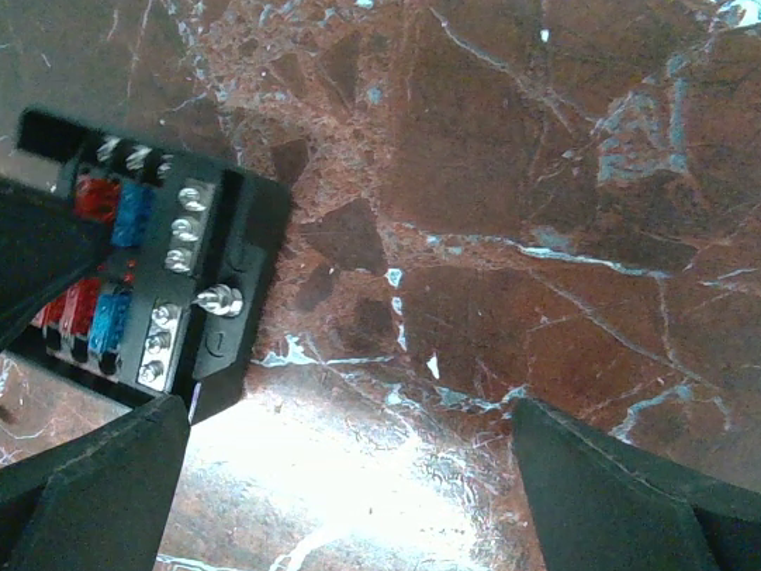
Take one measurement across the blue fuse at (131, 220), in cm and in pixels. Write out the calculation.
Real size ≈ 2.0 cm
Endpoints: (126, 247), (139, 186)
Size in the image = √((139 - 126)² + (247 - 186)²) = 62 px
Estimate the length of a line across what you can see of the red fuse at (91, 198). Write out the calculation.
Real size ≈ 1.3 cm
Endpoints: (77, 196), (117, 204)
Size in the image = √((117 - 77)² + (204 - 196)²) = 41 px
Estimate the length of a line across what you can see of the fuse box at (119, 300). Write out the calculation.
Real size ≈ 8.5 cm
Endpoints: (95, 390), (160, 147)
Size in the image = √((160 - 95)² + (390 - 147)²) = 252 px
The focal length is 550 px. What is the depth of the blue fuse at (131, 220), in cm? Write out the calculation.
Depth = focal length × real size / size in the image = 550 × 2.0 / 62 = 17.7 cm
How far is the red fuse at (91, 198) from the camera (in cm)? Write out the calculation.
Depth = focal length × real size / size in the image = 550 × 1.3 / 41 = 17.4 cm
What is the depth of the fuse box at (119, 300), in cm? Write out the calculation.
Depth = focal length × real size / size in the image = 550 × 8.5 / 252 = 18.6 cm
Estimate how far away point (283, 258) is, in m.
0.192
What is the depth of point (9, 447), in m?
0.238
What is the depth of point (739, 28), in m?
0.147
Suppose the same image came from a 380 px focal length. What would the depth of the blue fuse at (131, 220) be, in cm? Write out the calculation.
Depth = focal length × real size / size in the image = 380 × 2.0 / 62 = 12.3 cm
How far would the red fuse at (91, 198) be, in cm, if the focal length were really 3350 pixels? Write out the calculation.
Depth = focal length × real size / size in the image = 3350 × 1.3 / 41 = 106.2 cm
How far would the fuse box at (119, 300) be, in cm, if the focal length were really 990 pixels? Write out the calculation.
Depth = focal length × real size / size in the image = 990 × 8.5 / 252 = 33.4 cm
